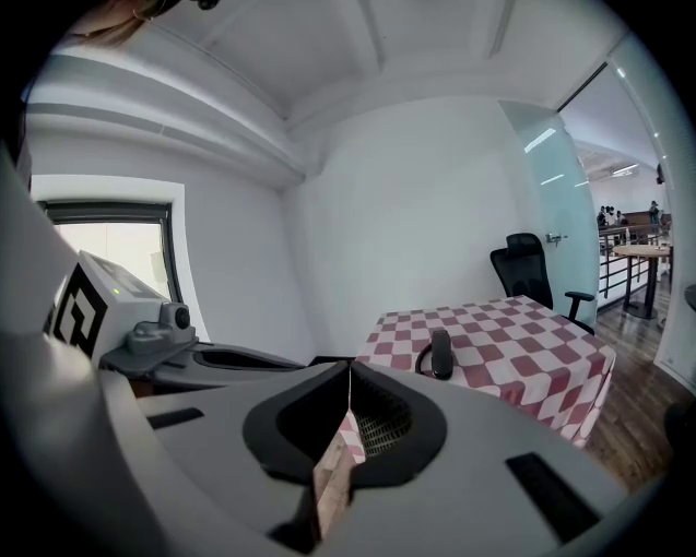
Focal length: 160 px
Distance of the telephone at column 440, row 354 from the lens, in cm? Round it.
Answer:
38 cm
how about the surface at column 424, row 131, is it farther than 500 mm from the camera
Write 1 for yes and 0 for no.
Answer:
1
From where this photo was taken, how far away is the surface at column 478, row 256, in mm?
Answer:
1147 mm
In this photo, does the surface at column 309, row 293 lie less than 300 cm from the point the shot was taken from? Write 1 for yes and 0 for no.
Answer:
1
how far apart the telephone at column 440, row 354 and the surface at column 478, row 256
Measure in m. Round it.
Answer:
1.19 m
